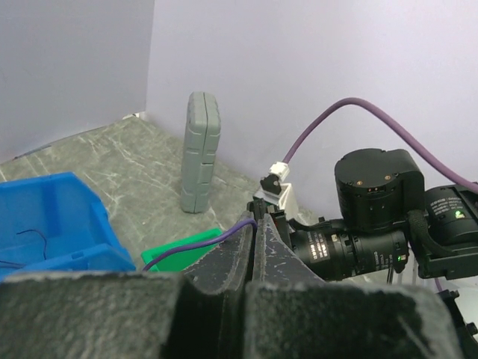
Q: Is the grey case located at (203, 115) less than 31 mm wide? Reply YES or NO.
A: NO
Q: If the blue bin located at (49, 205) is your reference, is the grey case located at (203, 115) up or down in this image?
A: up
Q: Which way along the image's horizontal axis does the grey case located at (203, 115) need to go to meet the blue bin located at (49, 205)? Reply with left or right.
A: left
